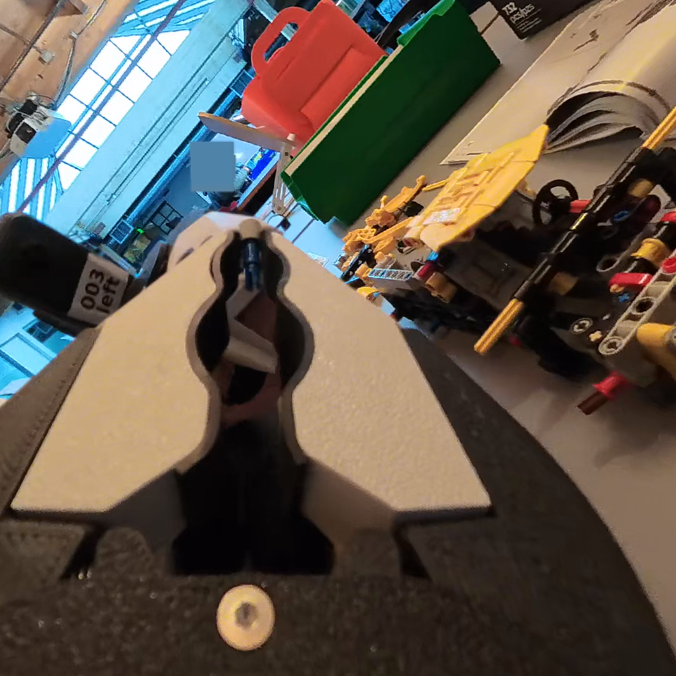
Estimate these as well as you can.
Is the spot at pixel <533, 396> nearer the camera than the spot at pixel <508, 29>, or is it the reverse? Answer in a sentence. -> Weighing the spot at pixel <533, 396> against the spot at pixel <508, 29> for camera distance, the nearer is the spot at pixel <533, 396>.
Is the spot at pixel <76, 431> nearer the camera than the spot at pixel <594, 302>, or is it the reverse? Answer in a sentence. -> Weighing the spot at pixel <76, 431> against the spot at pixel <594, 302> for camera distance, the nearer is the spot at pixel <76, 431>.
Is the spot at pixel <663, 434> nearer the camera than the spot at pixel <450, 441>, or is it the reverse? Answer in a sentence. -> Weighing the spot at pixel <663, 434> against the spot at pixel <450, 441> for camera distance, the nearer is the spot at pixel <450, 441>.
how far between the spot at pixel <594, 302> and the spot at pixel <450, 441>
A rough figure will do. Answer in a sentence. -> The estimated distance from the spot at pixel <450, 441> to the spot at pixel <594, 302> is 14 centimetres.
Can you tell how far the spot at pixel <314, 449> is from the camera? A rough figure will do. Answer in a sentence. -> From the lens, the spot at pixel <314, 449> is about 7 centimetres away.
From the spot at pixel <76, 431>, how far is the spot at pixel <533, 396>? A rough figure will do. Answer in a sentence. -> The 3D distance between the spot at pixel <76, 431> and the spot at pixel <533, 396> comes to 19 centimetres.
Let me check the distance from the spot at pixel <508, 29> to the spot at pixel <663, 434>. A rough figure will do. Answer in a sentence. -> The straight-line distance between the spot at pixel <508, 29> and the spot at pixel <663, 434> is 70 centimetres.
